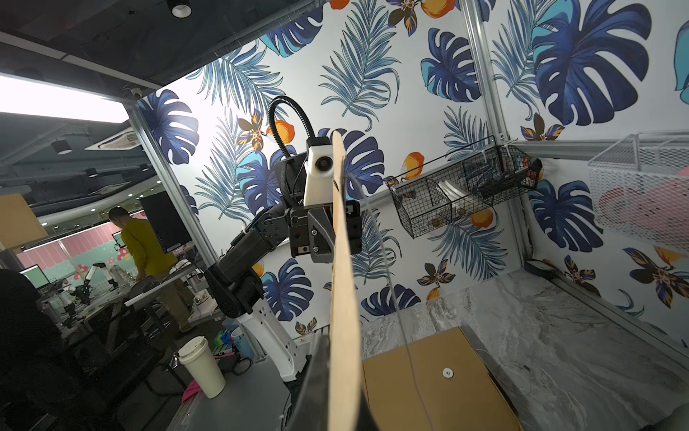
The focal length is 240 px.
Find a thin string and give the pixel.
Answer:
(389, 273)

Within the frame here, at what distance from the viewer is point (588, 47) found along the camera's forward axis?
445 millimetres

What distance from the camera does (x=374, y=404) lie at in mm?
605

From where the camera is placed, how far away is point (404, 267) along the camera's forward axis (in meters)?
0.889

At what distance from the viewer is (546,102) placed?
0.570 metres

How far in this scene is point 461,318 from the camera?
0.736 meters

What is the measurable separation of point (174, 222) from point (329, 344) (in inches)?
39.10

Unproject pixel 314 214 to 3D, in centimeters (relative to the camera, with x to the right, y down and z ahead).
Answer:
(-2.7, 0.4, 33.3)

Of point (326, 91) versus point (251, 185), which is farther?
point (251, 185)

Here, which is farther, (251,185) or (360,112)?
(251,185)

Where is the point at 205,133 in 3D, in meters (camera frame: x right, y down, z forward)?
(-0.407, -0.230, 0.764)

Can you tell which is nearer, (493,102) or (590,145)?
(590,145)

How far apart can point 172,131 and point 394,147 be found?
706 mm

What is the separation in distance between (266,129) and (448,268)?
78.2cm

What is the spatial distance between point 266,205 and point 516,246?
897 mm

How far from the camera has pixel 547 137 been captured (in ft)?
1.993

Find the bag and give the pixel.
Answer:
(340, 298)

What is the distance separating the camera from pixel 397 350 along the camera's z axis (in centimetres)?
72.0

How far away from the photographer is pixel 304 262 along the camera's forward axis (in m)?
0.874
